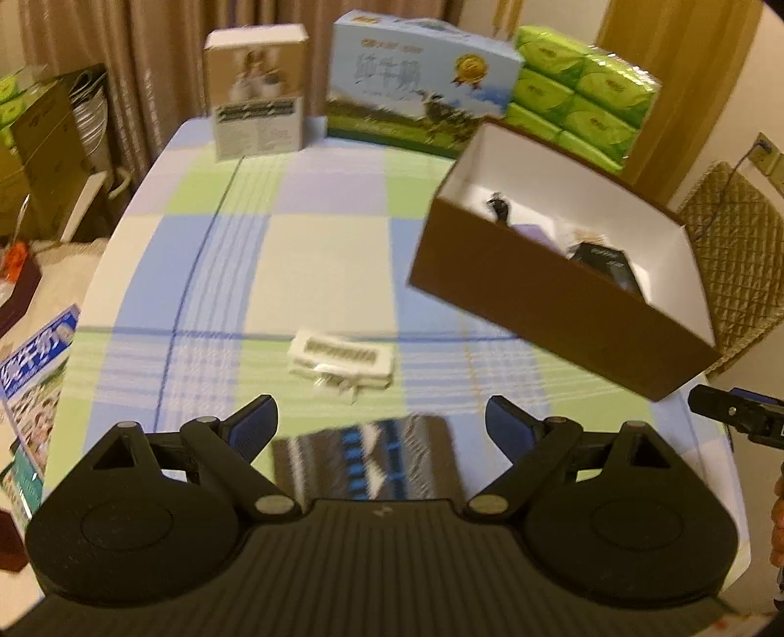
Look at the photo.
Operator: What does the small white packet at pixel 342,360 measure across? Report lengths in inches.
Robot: 1.6 in
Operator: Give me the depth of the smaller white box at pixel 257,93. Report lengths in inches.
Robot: 16.0 in
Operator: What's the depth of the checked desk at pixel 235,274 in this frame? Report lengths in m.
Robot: 0.363 m
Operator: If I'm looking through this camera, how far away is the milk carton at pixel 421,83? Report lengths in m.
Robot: 0.454 m
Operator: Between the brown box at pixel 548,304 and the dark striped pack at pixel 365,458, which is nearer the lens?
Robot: the dark striped pack
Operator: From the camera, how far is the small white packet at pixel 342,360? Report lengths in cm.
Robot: 29.9 cm
